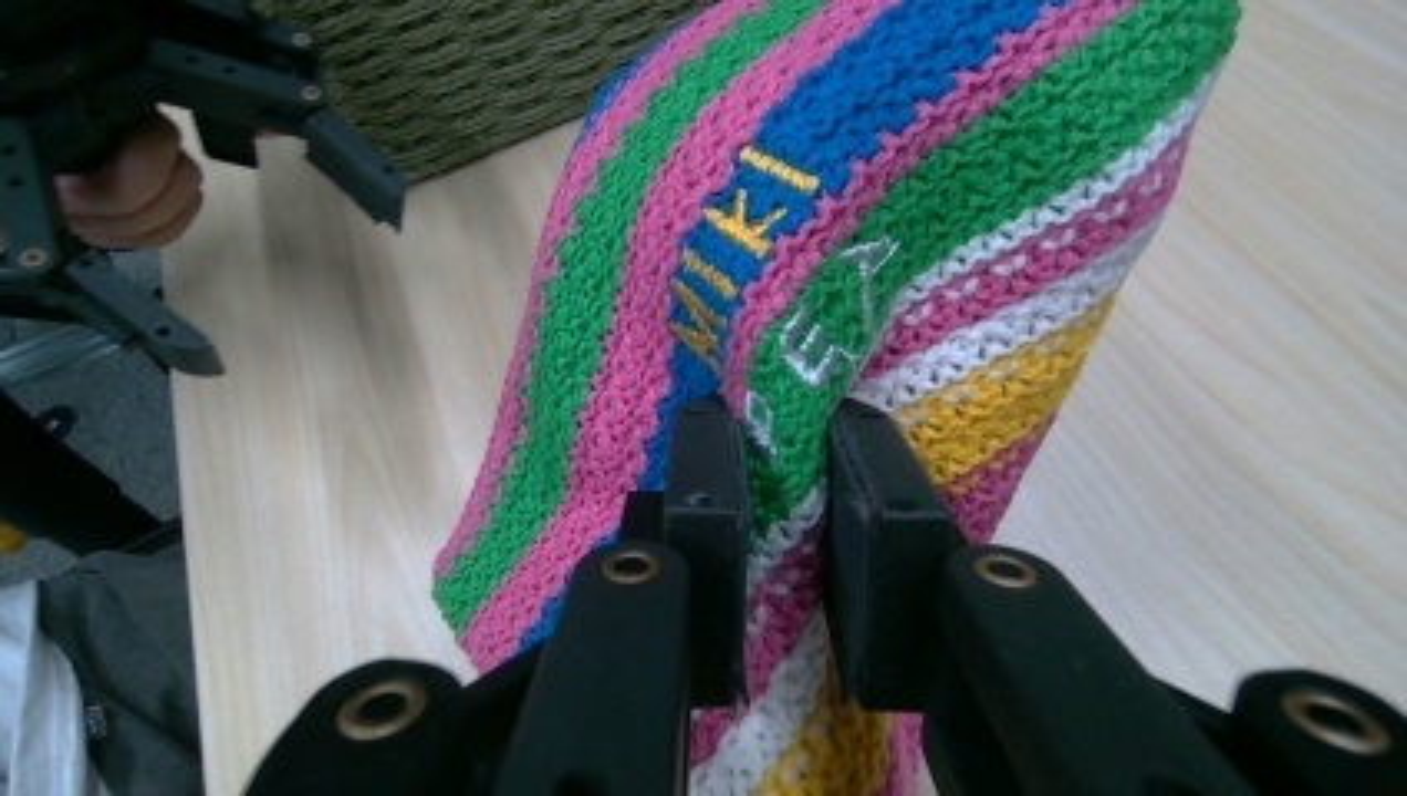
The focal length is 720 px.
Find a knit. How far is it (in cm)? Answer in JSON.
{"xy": [867, 187], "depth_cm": 8.3}
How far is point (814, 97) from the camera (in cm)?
8.6
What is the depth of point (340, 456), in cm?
28.2
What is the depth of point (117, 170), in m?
0.241
